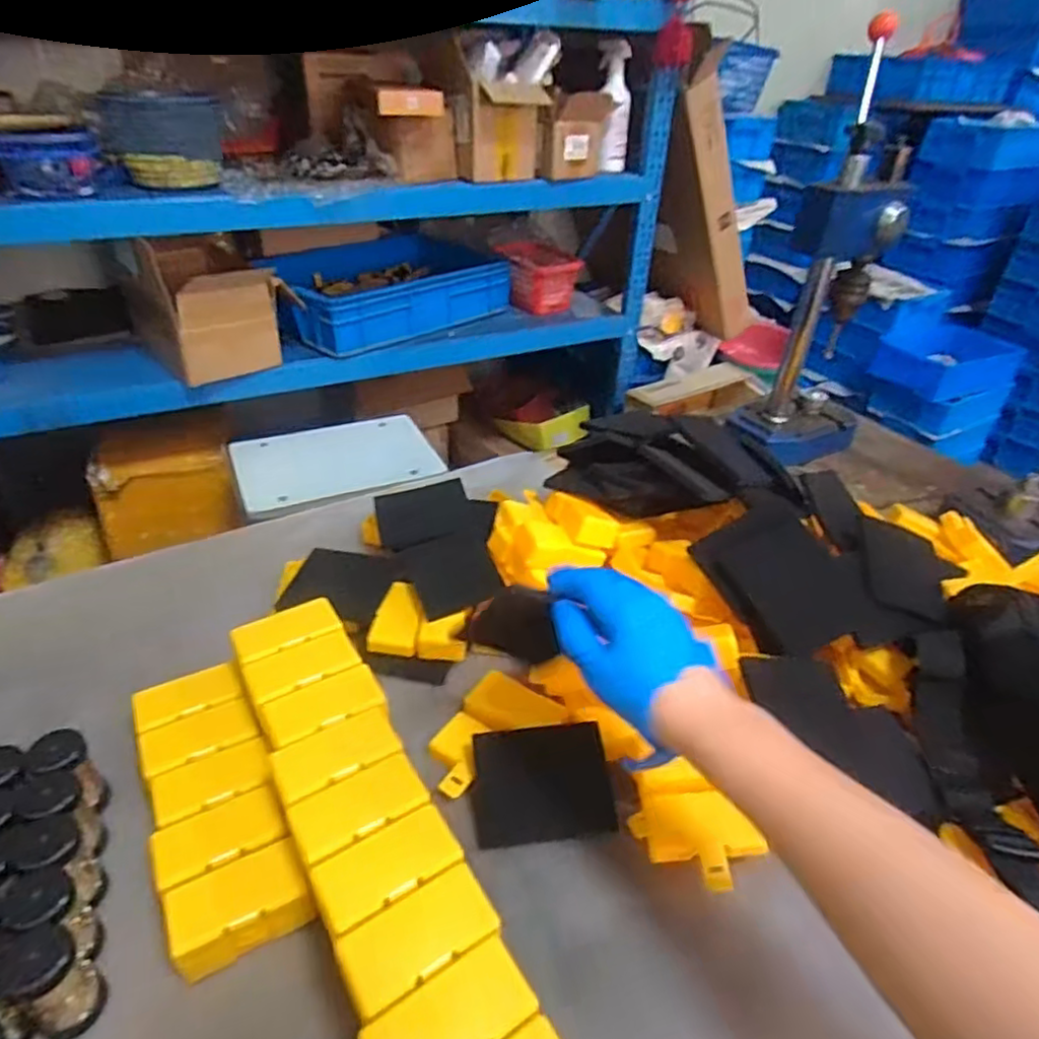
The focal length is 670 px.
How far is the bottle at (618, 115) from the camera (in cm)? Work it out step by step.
Edge pixels: (617, 38), (614, 173)
Real size ≈ 28.1 cm
Size in the image = √((617 − 614)² + (173 − 38)²) = 135 px
Depth = focal length × real size / size in the image = 670 × 28.1 / 135 = 139.5 cm
